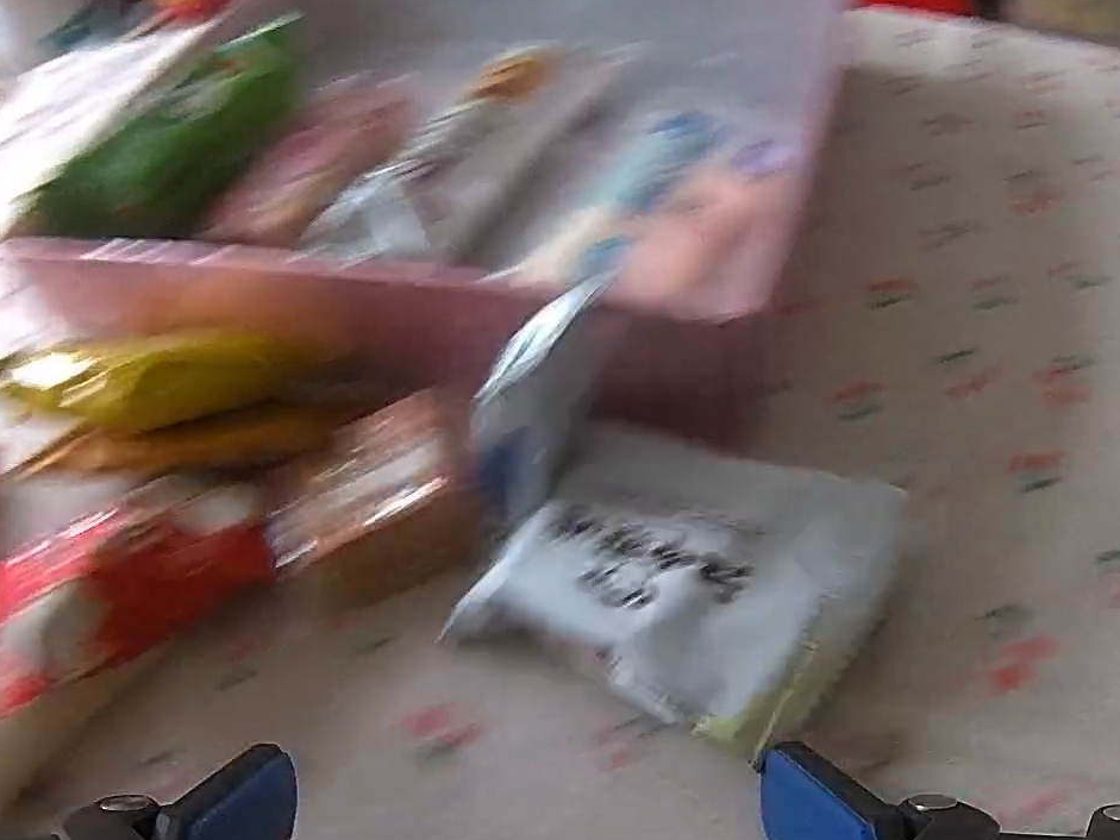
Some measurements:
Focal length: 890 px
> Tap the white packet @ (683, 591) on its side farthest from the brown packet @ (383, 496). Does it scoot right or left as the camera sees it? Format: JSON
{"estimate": "left"}
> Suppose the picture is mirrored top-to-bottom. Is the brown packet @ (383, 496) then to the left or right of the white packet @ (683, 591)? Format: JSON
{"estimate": "left"}
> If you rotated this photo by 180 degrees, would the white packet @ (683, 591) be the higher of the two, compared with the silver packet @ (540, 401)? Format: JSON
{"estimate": "yes"}
